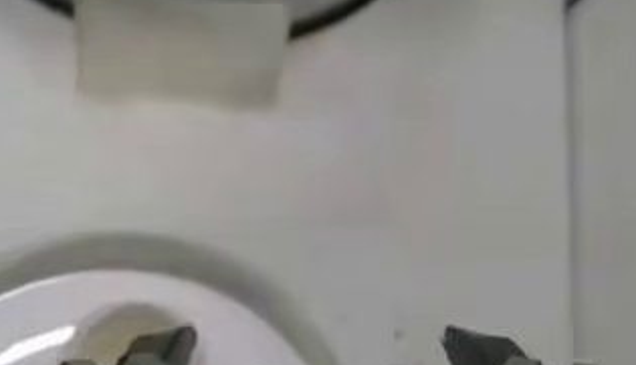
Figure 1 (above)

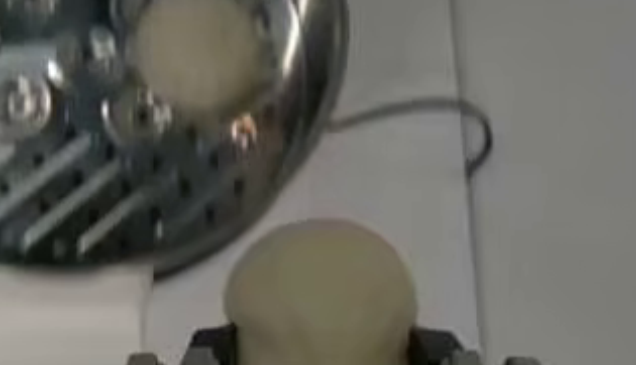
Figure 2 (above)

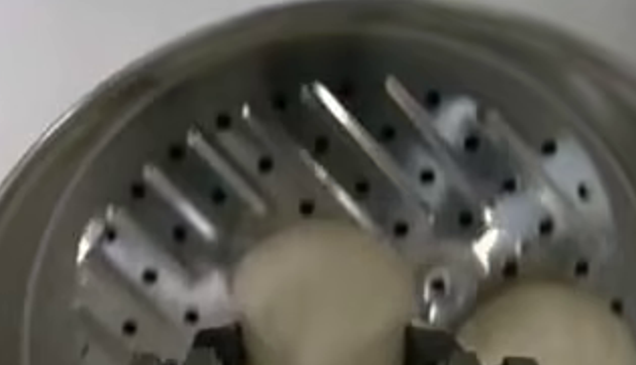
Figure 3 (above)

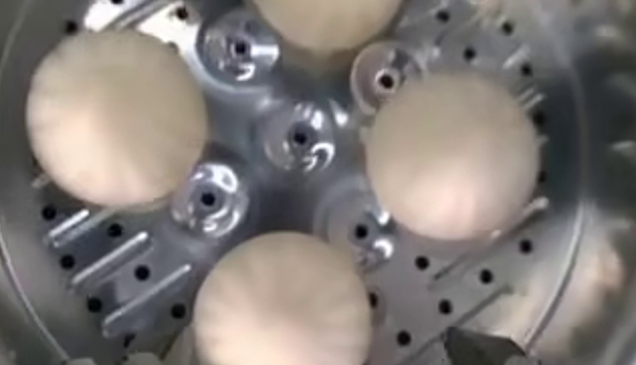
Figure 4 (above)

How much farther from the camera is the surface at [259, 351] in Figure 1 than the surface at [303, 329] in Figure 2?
210mm.
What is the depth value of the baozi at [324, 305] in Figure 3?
220mm.
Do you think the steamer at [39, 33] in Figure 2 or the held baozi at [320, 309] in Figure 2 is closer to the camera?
The held baozi.
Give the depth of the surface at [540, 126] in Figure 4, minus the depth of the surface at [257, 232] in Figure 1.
-114mm.
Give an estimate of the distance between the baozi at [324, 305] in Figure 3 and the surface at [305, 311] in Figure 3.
6mm.
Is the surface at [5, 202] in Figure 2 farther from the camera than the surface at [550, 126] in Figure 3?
Yep.
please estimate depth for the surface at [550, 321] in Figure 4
305mm.
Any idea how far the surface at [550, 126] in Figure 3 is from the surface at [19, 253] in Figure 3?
221mm.
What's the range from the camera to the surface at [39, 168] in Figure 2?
385mm.
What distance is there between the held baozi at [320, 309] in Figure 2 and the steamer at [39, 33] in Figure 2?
290mm.
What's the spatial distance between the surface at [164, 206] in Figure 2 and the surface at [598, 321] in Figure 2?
427mm.
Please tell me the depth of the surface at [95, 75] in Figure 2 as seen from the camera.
407mm.
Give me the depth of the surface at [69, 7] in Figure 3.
397mm.
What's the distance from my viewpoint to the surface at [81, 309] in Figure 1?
395mm.
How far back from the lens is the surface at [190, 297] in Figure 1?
413mm.
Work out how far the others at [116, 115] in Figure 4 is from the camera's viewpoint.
257mm.
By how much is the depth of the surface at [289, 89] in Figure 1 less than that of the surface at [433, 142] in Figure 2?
163mm.
